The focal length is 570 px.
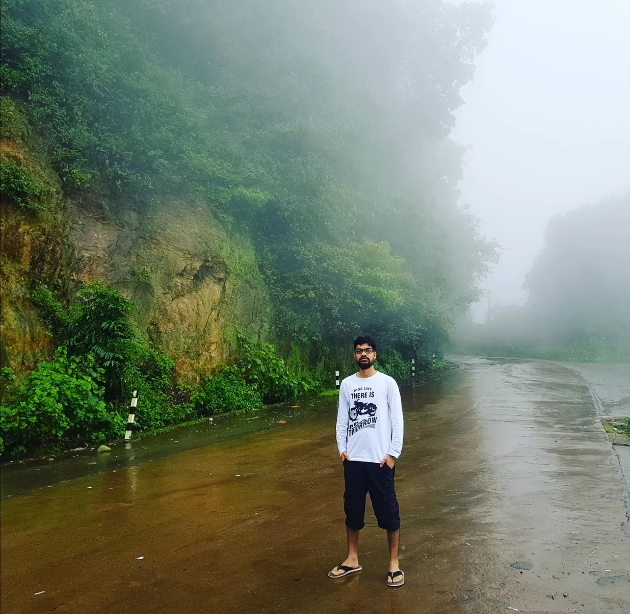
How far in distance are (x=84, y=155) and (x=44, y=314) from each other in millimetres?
4799

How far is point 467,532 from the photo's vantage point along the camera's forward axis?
17.8 feet

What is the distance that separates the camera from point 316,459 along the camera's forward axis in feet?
29.2

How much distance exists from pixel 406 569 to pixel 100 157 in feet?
41.7

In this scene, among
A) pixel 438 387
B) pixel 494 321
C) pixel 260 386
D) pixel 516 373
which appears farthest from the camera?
pixel 494 321

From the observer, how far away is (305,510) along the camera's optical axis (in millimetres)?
6250

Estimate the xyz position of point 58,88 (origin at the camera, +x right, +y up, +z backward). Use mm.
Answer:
(-6123, 5200, -13594)

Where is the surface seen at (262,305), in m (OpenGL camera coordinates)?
(-1.65, 0.04, -18.02)

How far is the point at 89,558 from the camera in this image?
15.1 feet

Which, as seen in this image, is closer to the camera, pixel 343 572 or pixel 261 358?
pixel 343 572

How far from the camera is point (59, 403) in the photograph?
9289 mm

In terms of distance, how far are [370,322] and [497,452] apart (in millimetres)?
12875

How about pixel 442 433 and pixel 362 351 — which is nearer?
pixel 362 351

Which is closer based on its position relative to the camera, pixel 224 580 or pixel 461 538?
pixel 224 580

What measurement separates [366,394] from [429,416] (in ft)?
31.6

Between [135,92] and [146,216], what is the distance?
3857 mm

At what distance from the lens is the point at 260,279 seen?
18.2 metres

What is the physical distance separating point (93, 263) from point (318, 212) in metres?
8.98

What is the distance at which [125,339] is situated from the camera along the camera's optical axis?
11.1m

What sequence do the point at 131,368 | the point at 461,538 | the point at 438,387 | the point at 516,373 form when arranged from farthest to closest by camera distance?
the point at 516,373 → the point at 438,387 → the point at 131,368 → the point at 461,538

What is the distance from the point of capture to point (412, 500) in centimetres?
662

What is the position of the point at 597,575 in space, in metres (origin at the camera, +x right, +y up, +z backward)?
(2.17, -2.07, -4.39)

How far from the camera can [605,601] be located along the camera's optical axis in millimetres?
3943
